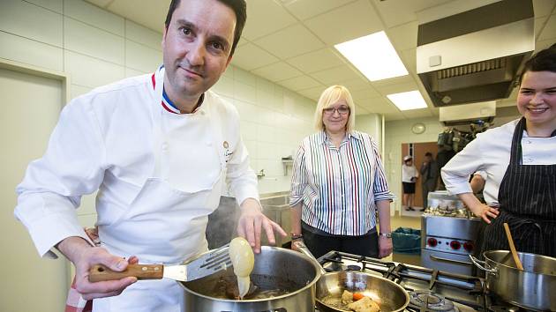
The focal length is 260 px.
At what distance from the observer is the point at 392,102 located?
5320 mm

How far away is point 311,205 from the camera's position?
5.28 feet

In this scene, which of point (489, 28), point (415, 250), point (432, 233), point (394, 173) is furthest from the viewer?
point (394, 173)

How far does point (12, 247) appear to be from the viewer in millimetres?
1823

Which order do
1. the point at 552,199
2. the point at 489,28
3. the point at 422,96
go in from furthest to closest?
the point at 422,96
the point at 489,28
the point at 552,199

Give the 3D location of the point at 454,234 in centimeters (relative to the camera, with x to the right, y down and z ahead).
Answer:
(133, 59, 199)

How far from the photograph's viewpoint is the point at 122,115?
0.77m

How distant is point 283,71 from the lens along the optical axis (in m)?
3.62

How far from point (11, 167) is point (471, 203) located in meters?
2.92

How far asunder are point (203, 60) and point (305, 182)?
44.5 inches

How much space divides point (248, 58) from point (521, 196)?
281cm

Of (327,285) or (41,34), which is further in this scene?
(41,34)

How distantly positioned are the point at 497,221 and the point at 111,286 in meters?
1.46

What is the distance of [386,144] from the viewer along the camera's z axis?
7738 millimetres

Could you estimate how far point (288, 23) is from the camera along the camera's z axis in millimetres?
2371

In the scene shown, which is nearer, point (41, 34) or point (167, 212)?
point (167, 212)

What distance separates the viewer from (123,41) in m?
2.28

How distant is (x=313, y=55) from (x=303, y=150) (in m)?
1.73

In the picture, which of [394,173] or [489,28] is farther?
[394,173]

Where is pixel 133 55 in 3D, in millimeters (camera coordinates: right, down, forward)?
(-1286, -901, 2361)

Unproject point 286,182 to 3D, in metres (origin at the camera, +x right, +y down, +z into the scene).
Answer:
(0.14, 0.43, 4.41)

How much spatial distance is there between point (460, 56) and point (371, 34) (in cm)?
100

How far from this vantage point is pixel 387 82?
404cm
